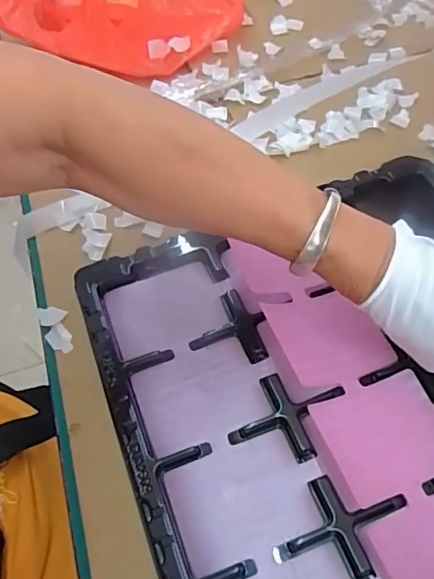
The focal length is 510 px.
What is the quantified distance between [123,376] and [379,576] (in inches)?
8.62

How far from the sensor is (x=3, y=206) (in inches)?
61.65

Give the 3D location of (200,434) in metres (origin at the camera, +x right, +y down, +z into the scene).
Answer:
(-0.011, 0.107, 0.354)

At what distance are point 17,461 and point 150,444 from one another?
10.3cm

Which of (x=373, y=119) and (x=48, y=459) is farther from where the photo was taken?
(x=373, y=119)

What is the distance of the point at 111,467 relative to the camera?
2.086 feet

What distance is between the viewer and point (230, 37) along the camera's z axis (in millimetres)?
616

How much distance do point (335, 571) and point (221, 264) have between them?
0.247 m

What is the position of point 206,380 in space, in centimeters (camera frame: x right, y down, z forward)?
(-0.7, 7.2, 38.1)

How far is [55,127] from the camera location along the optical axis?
0.282m

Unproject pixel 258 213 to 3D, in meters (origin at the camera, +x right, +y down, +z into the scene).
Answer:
(0.026, -0.042, 0.309)

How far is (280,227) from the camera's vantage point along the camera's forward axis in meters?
0.311

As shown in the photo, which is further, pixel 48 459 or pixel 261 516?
pixel 48 459

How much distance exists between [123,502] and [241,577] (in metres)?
0.344

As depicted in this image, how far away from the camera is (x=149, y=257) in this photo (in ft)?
1.452

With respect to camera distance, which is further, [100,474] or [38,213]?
[100,474]

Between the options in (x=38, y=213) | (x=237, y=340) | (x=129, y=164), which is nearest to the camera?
(x=129, y=164)

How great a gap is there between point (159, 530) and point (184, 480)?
0.037 metres

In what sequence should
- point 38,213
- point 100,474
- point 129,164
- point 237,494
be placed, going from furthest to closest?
point 100,474 → point 38,213 → point 237,494 → point 129,164

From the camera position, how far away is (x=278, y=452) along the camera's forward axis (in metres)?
0.343

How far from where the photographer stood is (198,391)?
1.235ft

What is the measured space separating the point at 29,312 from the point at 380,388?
1145 mm

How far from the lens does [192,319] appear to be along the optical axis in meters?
0.414
